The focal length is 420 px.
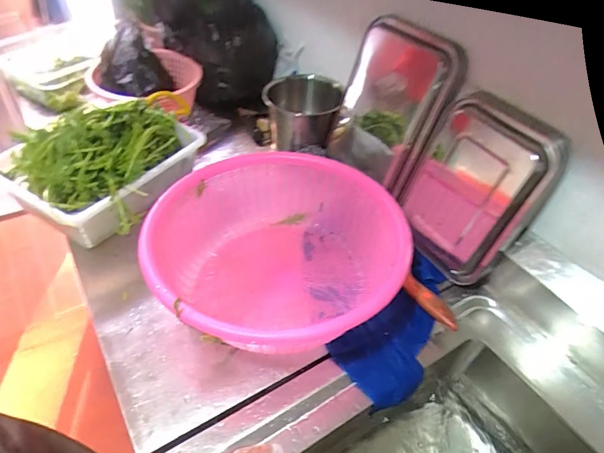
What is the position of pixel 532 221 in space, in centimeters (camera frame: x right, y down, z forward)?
(35.1, -0.7, 64.4)

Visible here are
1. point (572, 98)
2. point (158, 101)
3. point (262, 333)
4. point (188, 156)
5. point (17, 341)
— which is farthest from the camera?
point (17, 341)

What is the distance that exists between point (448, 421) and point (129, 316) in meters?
0.509

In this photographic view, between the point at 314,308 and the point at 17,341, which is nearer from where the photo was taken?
the point at 314,308

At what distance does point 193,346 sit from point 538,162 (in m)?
0.538

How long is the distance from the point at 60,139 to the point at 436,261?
67.7 centimetres

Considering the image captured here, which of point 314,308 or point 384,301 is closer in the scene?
point 384,301

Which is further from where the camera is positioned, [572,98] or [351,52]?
[351,52]

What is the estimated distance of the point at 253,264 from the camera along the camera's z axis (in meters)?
0.688

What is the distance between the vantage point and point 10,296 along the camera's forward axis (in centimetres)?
164.0

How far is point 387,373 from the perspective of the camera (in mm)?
580

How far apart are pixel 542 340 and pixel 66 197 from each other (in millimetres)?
794

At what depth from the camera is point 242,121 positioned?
1.036 meters

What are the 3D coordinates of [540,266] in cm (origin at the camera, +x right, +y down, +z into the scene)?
(35.4, 5.9, 62.7)

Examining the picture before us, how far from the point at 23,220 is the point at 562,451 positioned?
84.58 inches

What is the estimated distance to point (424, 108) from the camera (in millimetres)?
706

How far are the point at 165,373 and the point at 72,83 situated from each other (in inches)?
34.86

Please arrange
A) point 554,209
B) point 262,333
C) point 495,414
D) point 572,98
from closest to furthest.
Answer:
point 262,333
point 572,98
point 554,209
point 495,414

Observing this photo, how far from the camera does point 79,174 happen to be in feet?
2.356

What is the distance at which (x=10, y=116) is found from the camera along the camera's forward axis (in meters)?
2.029

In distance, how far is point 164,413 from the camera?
1.725ft

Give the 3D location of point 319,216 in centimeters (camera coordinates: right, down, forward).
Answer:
(3.2, -1.7, 76.4)

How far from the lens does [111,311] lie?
24.97 inches
